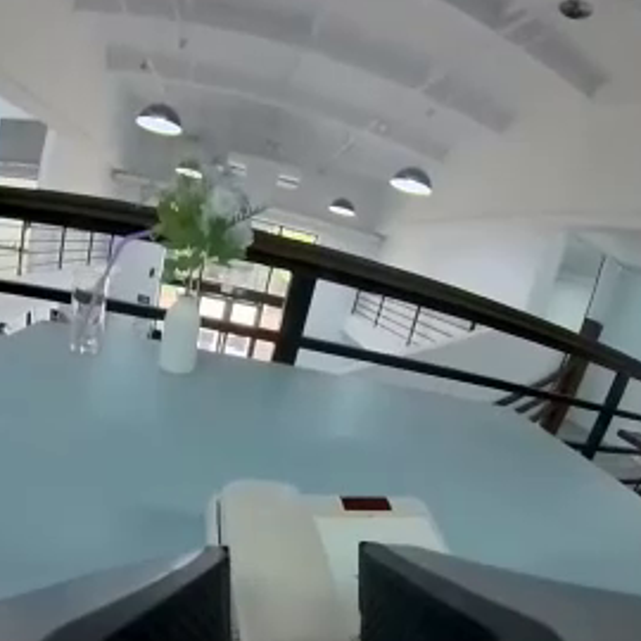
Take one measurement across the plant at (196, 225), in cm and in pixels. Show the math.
Real size: about 13.9 cm
Opposite edges: (167, 192), (229, 261)
Apparent size = sqrt((229 - 167)^2 + (261 - 192)^2) = 93 px
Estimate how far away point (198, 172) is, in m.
0.48
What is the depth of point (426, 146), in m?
4.71
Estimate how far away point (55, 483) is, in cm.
27.1
